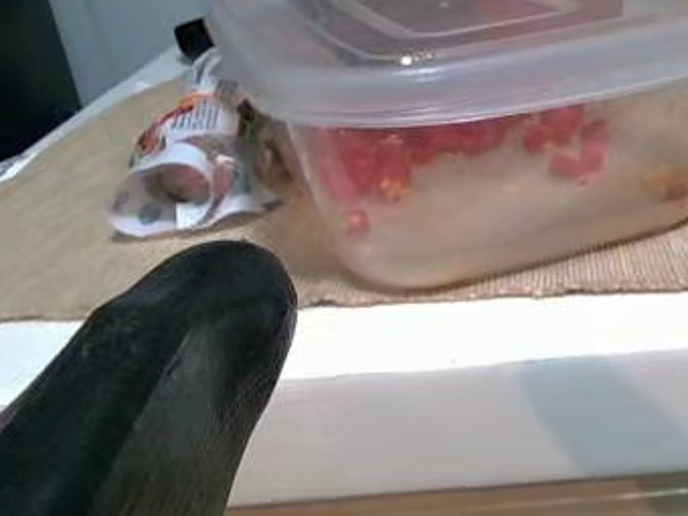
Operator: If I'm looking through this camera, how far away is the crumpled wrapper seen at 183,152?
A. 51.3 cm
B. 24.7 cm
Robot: B
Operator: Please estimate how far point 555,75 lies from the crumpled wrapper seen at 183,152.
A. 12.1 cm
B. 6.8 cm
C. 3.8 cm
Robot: A
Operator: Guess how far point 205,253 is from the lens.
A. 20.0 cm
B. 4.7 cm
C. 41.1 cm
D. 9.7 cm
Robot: D
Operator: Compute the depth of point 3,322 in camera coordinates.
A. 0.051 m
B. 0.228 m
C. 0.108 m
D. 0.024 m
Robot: B
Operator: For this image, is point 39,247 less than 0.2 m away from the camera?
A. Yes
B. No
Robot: B
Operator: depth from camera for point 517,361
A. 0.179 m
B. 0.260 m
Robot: A
